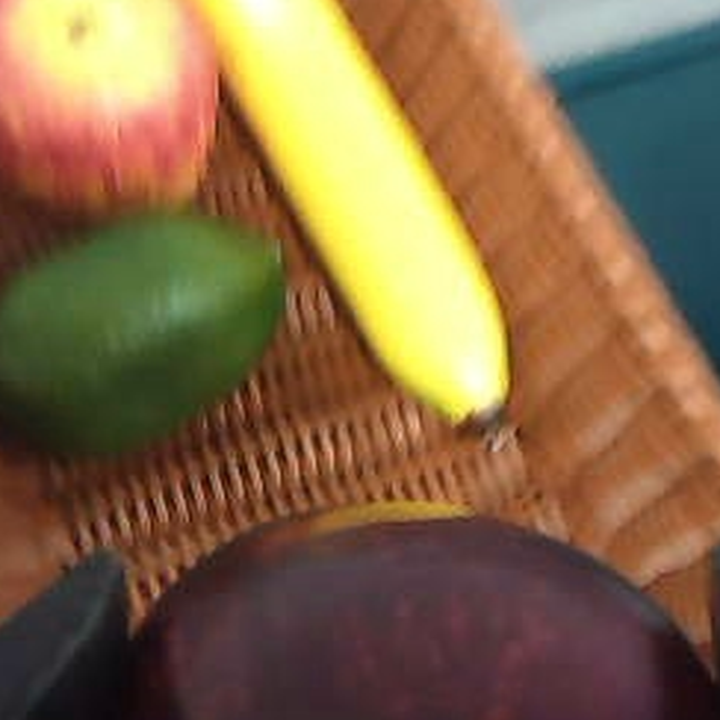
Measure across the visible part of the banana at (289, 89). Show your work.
Actual size ~ 3.8 cm
Endpoints: (246, 114), (362, 49)
Size in pixels = sqrt((362 - 246)**2 + (114 - 49)**2) = 133 px
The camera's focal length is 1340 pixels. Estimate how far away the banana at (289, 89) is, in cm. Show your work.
Distance from the camera = focal length * actual size / size in pixels = 1340 * 3.8 / 133 = 38.3 cm
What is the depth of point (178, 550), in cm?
34.8
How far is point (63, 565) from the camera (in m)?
0.340
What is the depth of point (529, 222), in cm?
36.7
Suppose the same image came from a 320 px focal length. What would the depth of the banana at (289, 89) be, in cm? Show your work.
Distance from the camera = focal length * actual size / size in pixels = 320 * 3.8 / 133 = 9.1 cm
